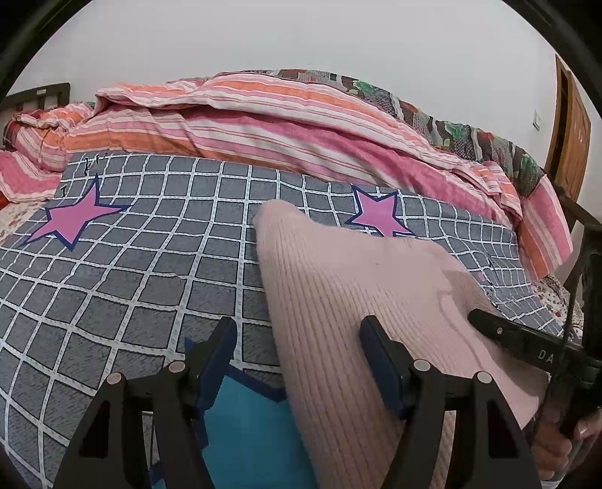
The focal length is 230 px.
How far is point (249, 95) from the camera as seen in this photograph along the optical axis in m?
0.30

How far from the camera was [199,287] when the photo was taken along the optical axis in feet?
0.57

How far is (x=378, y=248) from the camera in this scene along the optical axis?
0.769ft

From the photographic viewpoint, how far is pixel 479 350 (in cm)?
11.8

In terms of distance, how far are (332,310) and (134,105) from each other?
47.6 centimetres

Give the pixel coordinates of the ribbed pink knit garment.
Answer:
[339,293]

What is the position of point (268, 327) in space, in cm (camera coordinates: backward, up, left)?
(-16.0, -4.6, 2.1)

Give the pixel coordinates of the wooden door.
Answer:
(568, 131)

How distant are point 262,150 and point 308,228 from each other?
185 millimetres

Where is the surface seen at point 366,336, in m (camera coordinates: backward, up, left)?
(-0.108, -0.037, -0.034)

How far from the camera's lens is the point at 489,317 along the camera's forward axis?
0.455 ft

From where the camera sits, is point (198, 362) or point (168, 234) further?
point (168, 234)

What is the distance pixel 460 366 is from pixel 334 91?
1.554 feet

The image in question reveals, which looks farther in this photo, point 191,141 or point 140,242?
point 191,141

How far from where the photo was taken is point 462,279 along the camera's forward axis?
19.9 cm

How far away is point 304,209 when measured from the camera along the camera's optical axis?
1.041ft

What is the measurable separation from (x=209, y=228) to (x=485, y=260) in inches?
17.89

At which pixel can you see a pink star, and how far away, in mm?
(378,216), 347 mm

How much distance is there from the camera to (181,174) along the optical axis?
287 mm

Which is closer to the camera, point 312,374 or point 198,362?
point 198,362
